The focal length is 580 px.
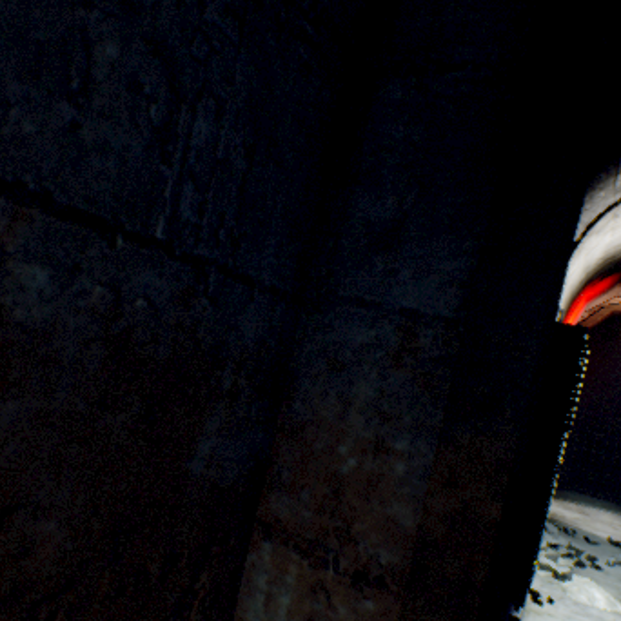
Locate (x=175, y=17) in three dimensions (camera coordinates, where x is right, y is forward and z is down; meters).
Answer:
(-0.12, 0.50, -0.25)

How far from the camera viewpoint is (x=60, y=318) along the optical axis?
0.44 metres

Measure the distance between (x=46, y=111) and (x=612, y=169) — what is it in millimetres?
3523

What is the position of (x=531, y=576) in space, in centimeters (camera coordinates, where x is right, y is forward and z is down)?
(135, 368, 166)

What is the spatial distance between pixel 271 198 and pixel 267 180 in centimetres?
2

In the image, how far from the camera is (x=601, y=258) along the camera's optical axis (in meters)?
5.40

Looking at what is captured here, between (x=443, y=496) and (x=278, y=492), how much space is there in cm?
23

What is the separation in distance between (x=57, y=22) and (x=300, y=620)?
0.73 metres

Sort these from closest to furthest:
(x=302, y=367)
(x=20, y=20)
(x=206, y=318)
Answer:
(x=20, y=20) < (x=206, y=318) < (x=302, y=367)

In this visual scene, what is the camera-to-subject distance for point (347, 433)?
770mm

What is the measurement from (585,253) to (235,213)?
4.68 metres

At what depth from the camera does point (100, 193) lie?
1.51 feet

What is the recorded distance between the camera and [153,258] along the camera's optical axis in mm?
528

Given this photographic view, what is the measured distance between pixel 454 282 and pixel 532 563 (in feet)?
11.4

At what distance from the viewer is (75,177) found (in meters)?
0.43

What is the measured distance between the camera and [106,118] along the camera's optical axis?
1.49ft

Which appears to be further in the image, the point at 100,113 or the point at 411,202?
the point at 411,202

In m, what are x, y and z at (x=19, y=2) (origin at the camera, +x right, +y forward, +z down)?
(-0.19, 0.37, -0.20)

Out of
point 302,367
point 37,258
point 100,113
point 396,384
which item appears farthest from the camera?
point 302,367

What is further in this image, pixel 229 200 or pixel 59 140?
pixel 229 200

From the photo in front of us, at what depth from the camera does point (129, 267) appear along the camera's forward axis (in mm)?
503

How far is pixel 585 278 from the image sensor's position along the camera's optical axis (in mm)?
5733

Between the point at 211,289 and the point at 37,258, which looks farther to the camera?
the point at 211,289
